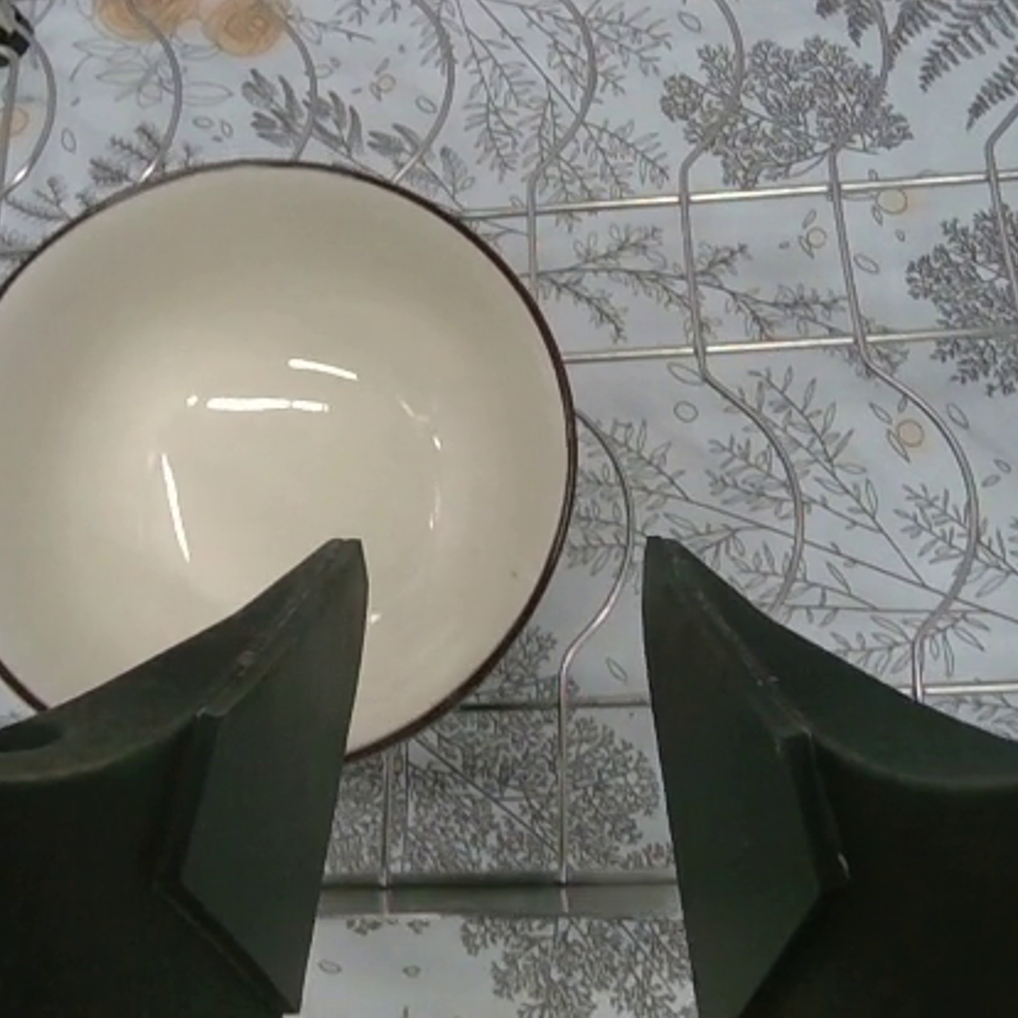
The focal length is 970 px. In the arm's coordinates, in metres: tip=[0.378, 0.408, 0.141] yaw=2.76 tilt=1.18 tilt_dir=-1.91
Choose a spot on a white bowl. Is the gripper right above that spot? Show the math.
White bowl: at (254, 365)
Spot straight below the gripper: (515, 583)
Gap right in the image: about -0.054 m
Gap up in the image: about 0.047 m
Image right, in the arm's axes = (cos(yaw), sin(yaw)) = (cos(2.76), sin(2.76)) = (-0.928, 0.372)
Image up, in the arm's axes = (-sin(yaw), cos(yaw)) = (-0.372, -0.928)
Move = gap right * image right + gap up * image up = -0.054 * (-0.928, 0.372) + 0.047 * (-0.372, -0.928) = (0.033, -0.064) m
Target = tip + move = (0.378, 0.408) + (0.033, -0.064) = (0.411, 0.344) m
Distance to move = sqrt(0.033^2 + (-0.064)^2) = 0.072 m
Lined up (within 0.02 m)? 0.072 >= 0.02, so no
